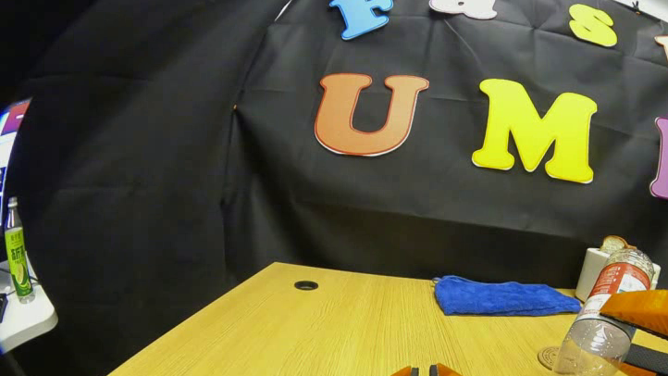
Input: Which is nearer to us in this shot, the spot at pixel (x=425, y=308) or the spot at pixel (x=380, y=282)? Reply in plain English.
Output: Closer: the spot at pixel (x=425, y=308)
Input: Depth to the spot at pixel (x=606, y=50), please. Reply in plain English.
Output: 54.5cm or so.
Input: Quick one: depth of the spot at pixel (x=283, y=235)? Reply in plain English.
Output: About 83.9cm from the camera.
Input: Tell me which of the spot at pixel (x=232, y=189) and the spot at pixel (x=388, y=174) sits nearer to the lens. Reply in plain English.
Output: The spot at pixel (x=388, y=174) sits closer.
